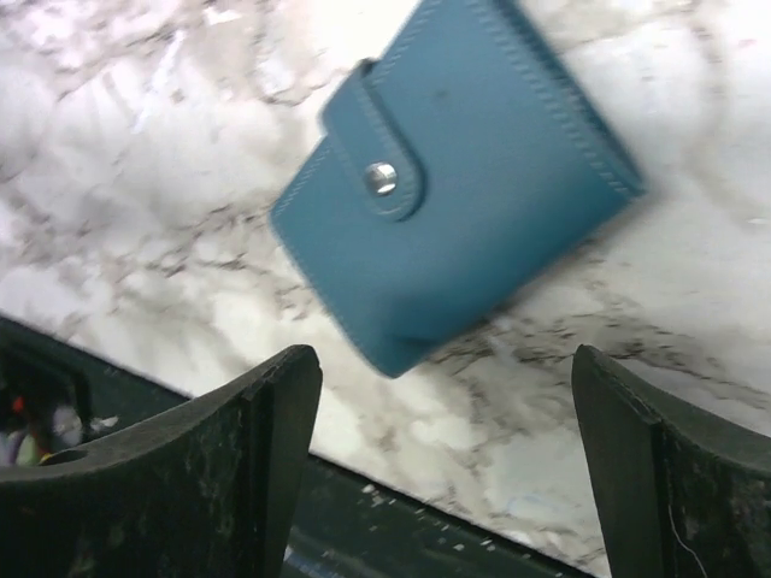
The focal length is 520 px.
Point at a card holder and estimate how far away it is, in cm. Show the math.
Position in the image: (468, 171)
Edge pixels: (355, 68), (520, 286)
Span in the image = √((520 - 355)² + (286 - 68)²) = 273 px
Physical span ≈ 7.7 cm
Depth = focal length × physical span / span in the image = 520 × 7.7 / 273 = 14.7 cm
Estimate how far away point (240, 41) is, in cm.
19.1
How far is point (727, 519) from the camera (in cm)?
6.3
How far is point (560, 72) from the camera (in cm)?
12.7
